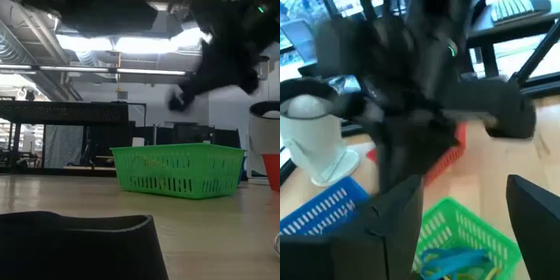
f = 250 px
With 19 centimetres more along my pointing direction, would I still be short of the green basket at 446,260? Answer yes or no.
no
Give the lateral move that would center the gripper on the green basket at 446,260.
0.4 centimetres left
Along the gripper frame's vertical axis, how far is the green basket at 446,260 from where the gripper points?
15.7 centimetres down
